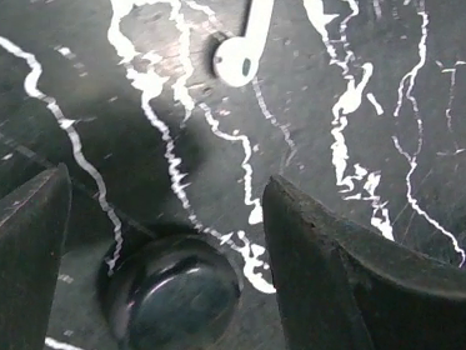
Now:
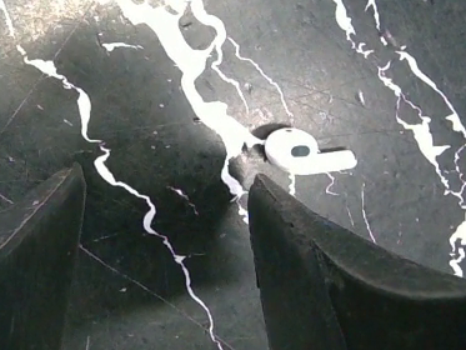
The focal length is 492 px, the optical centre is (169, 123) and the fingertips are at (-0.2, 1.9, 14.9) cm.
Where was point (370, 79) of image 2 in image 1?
out of view
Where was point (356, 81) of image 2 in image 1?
out of view
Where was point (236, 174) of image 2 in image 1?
[127, 33]
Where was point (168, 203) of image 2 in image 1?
[53, 63]
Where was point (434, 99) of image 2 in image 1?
out of view
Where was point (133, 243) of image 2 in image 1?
[15, 106]
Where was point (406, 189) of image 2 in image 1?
[295, 57]
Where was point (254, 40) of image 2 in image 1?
out of view
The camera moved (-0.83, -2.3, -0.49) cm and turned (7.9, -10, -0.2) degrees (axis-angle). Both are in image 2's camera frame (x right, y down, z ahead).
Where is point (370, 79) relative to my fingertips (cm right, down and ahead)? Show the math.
In image 1: out of view, so can't triangulate
Depth ≈ 16.2 cm
Right of the camera = (x - centre x) × depth / focal length = (370 - 169) × 16.2 / 492 = 6.6 cm
Down from the camera = (y - centre y) × depth / focal length = (79 - 123) × 16.2 / 492 = -1.4 cm
Offset = (right, down, depth) - fingertips = (6.6, -1.4, 16.2) - (-0.2, 1.9, 14.9) = (6.8, -3.3, 1.3) cm
Between the fingers? no
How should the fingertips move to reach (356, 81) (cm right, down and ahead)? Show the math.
In image 1: out of view, so can't triangulate
Depth ≈ 16.1 cm
Right of the camera = (x - centre x) × depth / focal length = (356 - 169) × 16.1 / 492 = 6.1 cm
Down from the camera = (y - centre y) × depth / focal length = (81 - 123) × 16.1 / 492 = -1.4 cm
Offset = (right, down, depth) - fingertips = (6.1, -1.4, 16.1) - (-0.2, 1.9, 14.9) = (6.3, -3.3, 1.2) cm
Between the fingers? no
